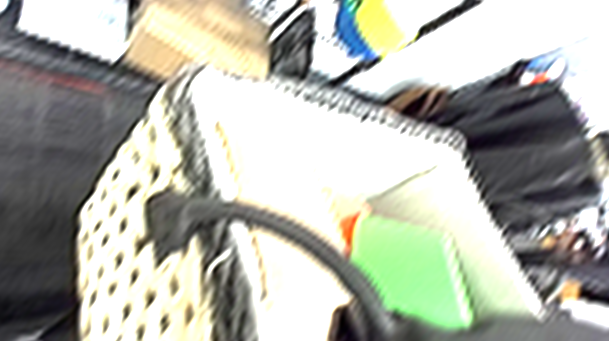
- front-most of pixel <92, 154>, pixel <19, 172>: Pixel <19, 172>.
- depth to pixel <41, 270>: 604 mm.
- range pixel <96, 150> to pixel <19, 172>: 146 mm.
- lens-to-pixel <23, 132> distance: 640 mm.
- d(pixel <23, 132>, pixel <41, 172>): 87 mm.
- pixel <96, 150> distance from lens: 731 mm.
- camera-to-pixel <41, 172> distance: 642 mm.
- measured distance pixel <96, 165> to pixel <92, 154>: 27 mm.
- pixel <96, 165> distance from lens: 728 mm.
